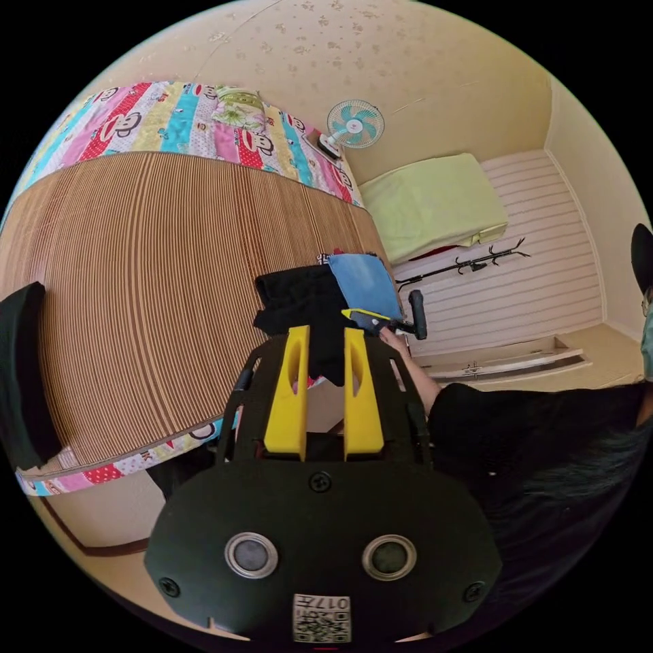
Q1. Does the surface at column 276, row 164 lie farther from the camera than the surface at column 446, row 205?
A: No
B: Yes
A1. A

Q2. Is the surface at column 455, row 221 nearer than 380 centimeters to the camera or not?
A: No
B: Yes
A2. B

Q3. Straight-line distance, the surface at column 276, row 164 to the surface at column 477, row 202?
A: 123.8 centimeters
B: 202.9 centimeters
A3. B

Q4. Between the surface at column 246, row 352 and the surface at column 477, row 202, which is further from where the shot was taken?
A: the surface at column 246, row 352
B: the surface at column 477, row 202
A4. B

Q5. What's the distance between the surface at column 455, row 221 and the surface at column 446, row 205?
A: 42.6 centimeters
B: 19.6 centimeters
C: 28.9 centimeters
A5. B

